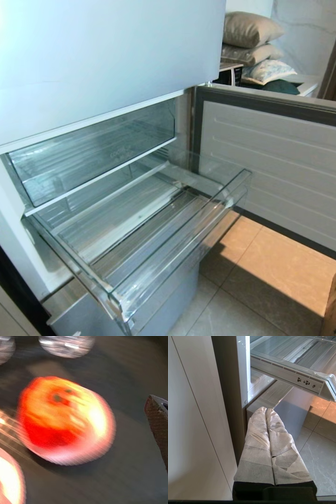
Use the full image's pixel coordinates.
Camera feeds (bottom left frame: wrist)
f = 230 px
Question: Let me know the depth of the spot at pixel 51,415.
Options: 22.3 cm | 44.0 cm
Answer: 22.3 cm

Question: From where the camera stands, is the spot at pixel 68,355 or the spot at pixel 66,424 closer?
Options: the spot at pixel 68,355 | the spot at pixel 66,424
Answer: the spot at pixel 66,424

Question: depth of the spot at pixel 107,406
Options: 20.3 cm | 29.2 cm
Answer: 29.2 cm

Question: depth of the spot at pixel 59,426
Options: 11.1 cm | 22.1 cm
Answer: 22.1 cm

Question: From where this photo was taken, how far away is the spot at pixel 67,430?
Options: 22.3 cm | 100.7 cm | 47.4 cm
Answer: 22.3 cm

